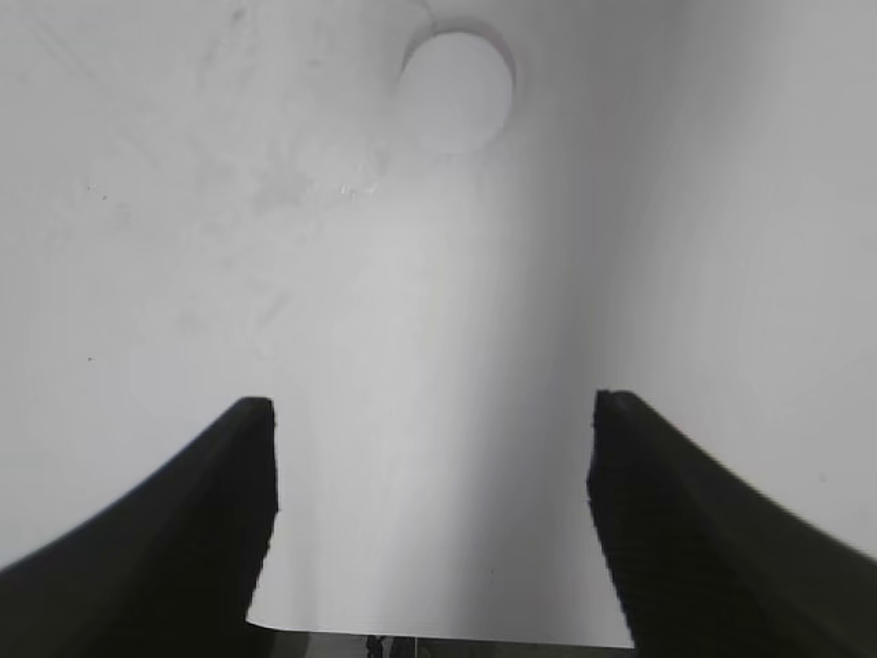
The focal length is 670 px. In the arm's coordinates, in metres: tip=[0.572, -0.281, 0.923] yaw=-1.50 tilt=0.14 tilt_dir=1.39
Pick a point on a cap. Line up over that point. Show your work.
Cap: at (458, 93)
Where the gripper would land: (476, 230)
Error right in the image ~ -0.008 m
Error up in the image ~ 0.048 m
Image right, in the arm's axes = (cos(yaw), sin(yaw)) = (cos(-1.50), sin(-1.50)) = (0.071, -0.997)
Image up, in the arm's axes = (-sin(yaw), cos(yaw)) = (0.997, 0.071)
Move = error right * image right + error up * image up = -0.008 * (0.071, -0.997) + 0.048 * (0.997, 0.071) = (0.047, 0.011) m
Goal = tip + move = (0.572, -0.281) + (0.047, 0.011) = (0.619, -0.270) m
Distance to move = sqrt(0.047**2 + 0.011**2) = 0.048 m
Already lined up (within 0.02 m)? 0.048 >= 0.02, so no
